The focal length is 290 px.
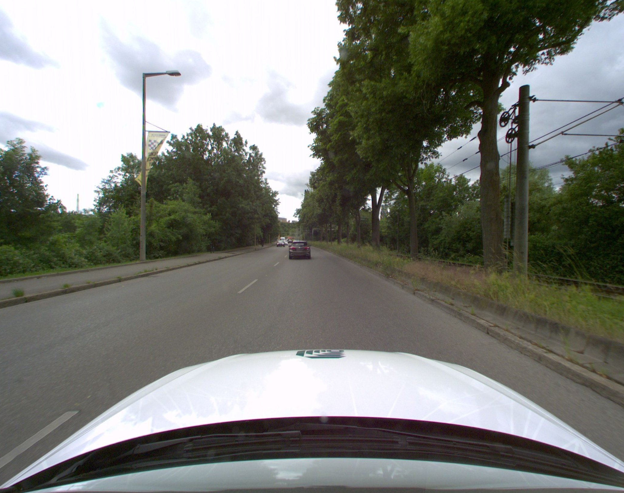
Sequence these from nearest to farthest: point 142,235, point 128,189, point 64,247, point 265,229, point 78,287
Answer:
point 78,287, point 64,247, point 142,235, point 128,189, point 265,229

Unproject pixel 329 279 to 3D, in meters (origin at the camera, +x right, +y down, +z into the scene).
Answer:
(0.67, 1.22, 11.18)

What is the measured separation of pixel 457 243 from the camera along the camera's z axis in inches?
1356

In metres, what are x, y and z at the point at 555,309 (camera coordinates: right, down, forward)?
(3.62, 0.91, 4.32)

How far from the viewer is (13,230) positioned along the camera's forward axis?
521 inches

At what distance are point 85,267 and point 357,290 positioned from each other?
1225 cm

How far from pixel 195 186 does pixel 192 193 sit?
5.50 m

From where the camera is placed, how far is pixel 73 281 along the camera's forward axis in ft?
32.3

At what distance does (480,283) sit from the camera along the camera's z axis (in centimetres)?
630

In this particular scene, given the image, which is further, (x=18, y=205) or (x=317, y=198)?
(x=317, y=198)

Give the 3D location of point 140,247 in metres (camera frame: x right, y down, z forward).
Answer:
(-11.60, 0.05, 20.02)

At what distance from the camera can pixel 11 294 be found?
291 inches

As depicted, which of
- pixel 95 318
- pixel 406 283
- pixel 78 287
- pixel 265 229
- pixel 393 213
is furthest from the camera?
pixel 265 229

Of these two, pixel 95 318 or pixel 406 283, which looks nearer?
pixel 95 318

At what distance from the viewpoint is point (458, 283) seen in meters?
7.15

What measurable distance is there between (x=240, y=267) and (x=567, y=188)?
2377 cm

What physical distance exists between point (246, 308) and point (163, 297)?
290 centimetres

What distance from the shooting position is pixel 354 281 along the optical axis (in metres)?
10.6

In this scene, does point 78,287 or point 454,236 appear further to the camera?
point 454,236

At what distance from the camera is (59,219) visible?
13734 millimetres

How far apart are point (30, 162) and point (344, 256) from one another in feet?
62.8

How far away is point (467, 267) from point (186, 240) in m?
22.2

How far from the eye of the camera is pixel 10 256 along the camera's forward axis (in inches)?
424
